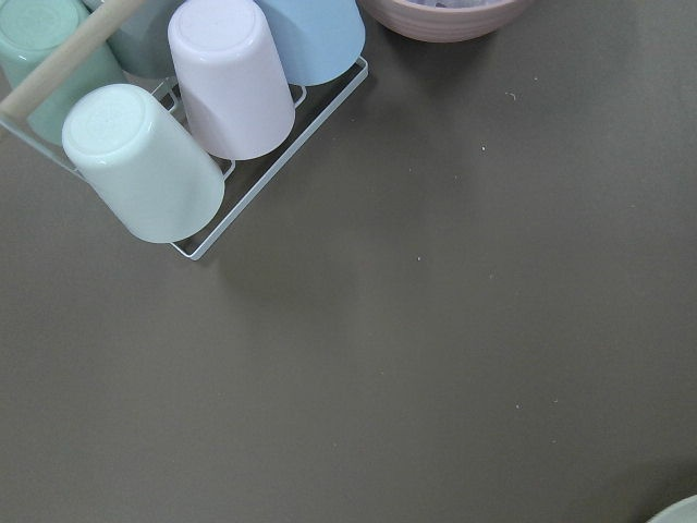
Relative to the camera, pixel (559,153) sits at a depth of 43.0 cm.
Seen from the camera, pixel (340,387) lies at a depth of 40.5 cm.
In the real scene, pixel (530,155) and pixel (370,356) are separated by 21.8 cm, point to point.
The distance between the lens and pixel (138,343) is 42.0 cm.
